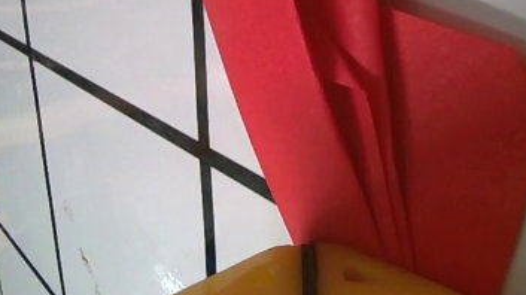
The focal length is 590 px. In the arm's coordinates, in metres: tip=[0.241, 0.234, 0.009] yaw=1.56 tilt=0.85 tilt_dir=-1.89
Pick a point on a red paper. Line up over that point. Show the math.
Red paper: pixel (398, 127)
Where the gripper would land: (331, 270)
Error right in the picture ≈ 0.016 m
Error up in the picture ≈ 0.029 m
Picture right, in the arm's axes = (cos(yaw), sin(yaw)) = (cos(1.56), sin(1.56)) = (0.011, 1.000)
Picture up, in the arm's axes = (-sin(yaw), cos(yaw)) = (-1.000, 0.011)
Move = error right × picture right + error up × picture up = 0.016 × (0.011, 1.000) + 0.029 × (-1.000, 0.011) = (-0.029, 0.016) m
Target = tip + move = (0.241, 0.234) + (-0.029, 0.016) = (0.212, 0.250) m
Distance to move = √((-0.029)² + 0.016²) = 0.033 m
Lined up to begin with (within 0.02 m)? 0.033 ≥ 0.02, so no
